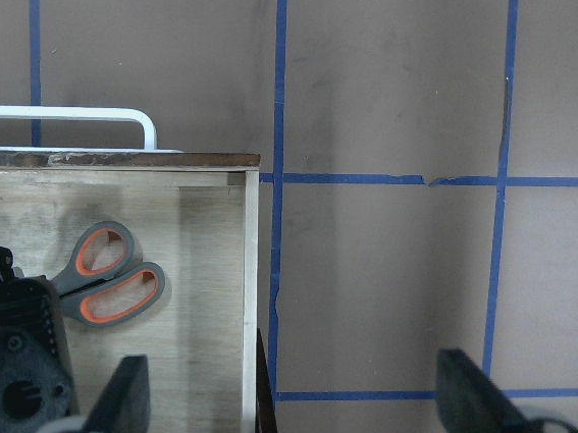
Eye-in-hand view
1. Depth estimate for the scissors, please. A rough figure will do.
37 cm.
2. Sideways distance, fingertips to the scissors? A rough figure will do.
13 cm to the left.
